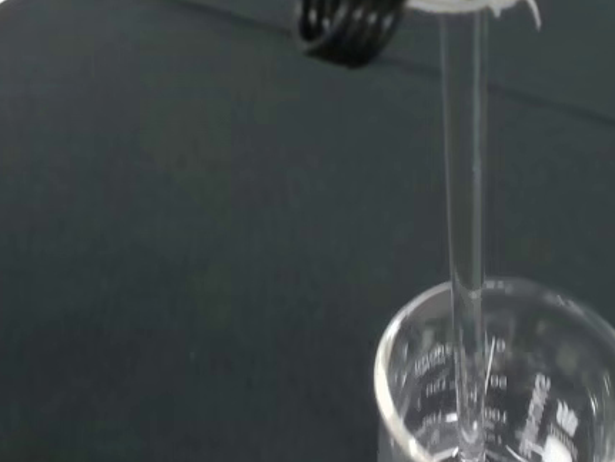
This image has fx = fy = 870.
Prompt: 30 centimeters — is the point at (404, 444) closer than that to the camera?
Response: Yes

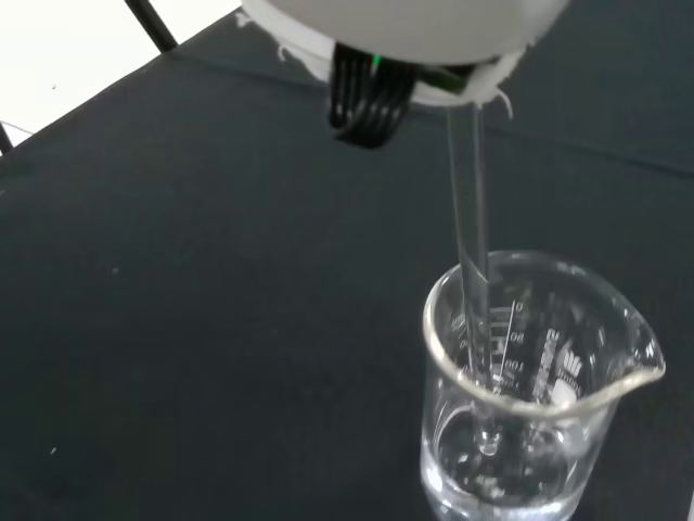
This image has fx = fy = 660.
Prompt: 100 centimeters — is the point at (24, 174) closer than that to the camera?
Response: Yes

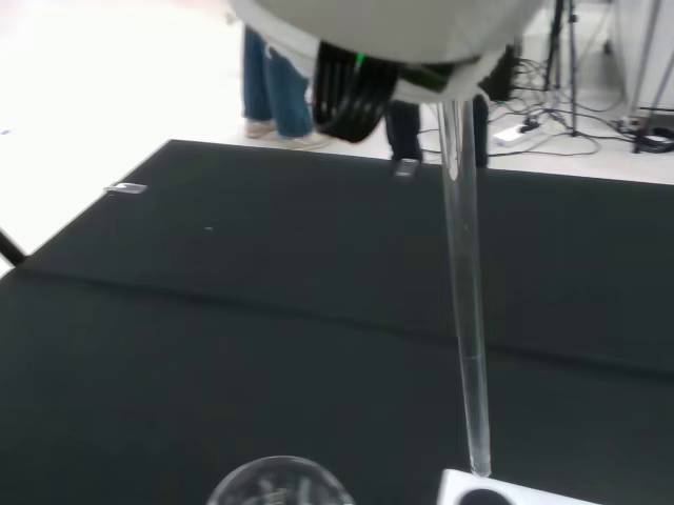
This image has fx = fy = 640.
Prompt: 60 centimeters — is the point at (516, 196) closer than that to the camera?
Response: No

